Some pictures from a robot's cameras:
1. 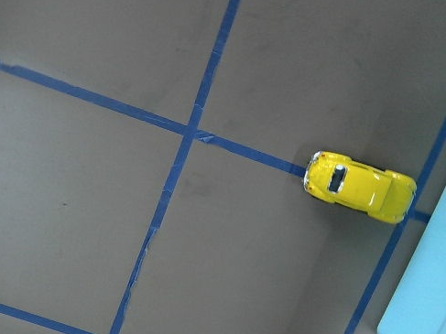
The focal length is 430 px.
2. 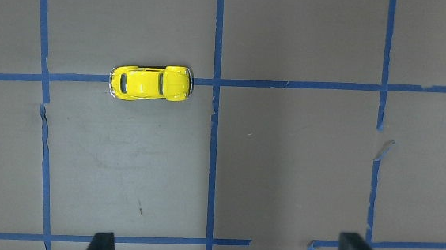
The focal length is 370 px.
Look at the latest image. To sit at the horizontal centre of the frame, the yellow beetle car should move right.
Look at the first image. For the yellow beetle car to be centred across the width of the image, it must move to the left.
